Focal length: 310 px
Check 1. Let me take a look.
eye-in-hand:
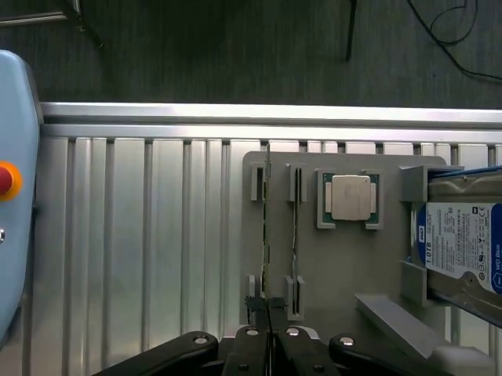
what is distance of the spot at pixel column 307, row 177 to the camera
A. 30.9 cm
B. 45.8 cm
A. 30.9 cm
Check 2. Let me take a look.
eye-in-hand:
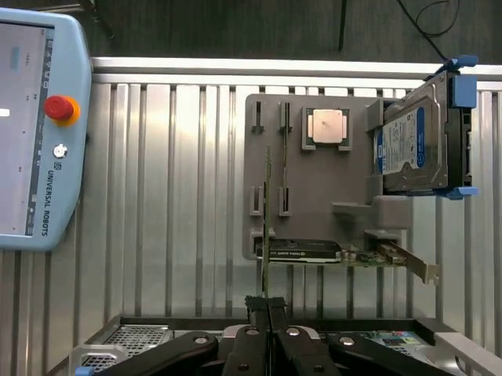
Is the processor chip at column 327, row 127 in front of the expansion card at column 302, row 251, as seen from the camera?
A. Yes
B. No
B. No
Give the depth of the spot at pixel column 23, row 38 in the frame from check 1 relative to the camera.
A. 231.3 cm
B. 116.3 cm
B. 116.3 cm
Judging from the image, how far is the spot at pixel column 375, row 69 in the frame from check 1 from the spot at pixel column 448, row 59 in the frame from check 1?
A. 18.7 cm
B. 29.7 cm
B. 29.7 cm
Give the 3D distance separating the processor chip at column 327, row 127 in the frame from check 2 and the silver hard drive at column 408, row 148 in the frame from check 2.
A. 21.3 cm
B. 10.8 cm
B. 10.8 cm
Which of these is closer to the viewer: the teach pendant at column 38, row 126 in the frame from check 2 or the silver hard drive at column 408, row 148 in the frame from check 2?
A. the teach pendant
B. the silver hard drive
B. the silver hard drive
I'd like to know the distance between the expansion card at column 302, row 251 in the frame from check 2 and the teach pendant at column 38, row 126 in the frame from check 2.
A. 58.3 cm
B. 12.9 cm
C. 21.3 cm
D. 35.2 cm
D. 35.2 cm
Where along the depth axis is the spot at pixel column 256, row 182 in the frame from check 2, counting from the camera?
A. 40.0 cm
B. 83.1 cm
A. 40.0 cm
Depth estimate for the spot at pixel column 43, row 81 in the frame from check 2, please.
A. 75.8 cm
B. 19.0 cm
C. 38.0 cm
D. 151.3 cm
C. 38.0 cm
